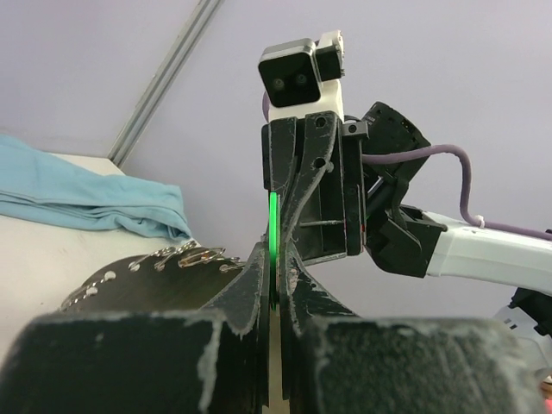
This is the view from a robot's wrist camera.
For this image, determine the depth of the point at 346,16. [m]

0.716 m

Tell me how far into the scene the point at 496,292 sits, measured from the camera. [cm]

67.1 cm

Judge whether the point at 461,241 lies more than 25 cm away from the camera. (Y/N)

Y

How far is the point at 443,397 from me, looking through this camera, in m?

0.029 m

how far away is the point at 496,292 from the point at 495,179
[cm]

22.7 cm

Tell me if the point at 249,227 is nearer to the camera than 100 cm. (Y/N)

Y

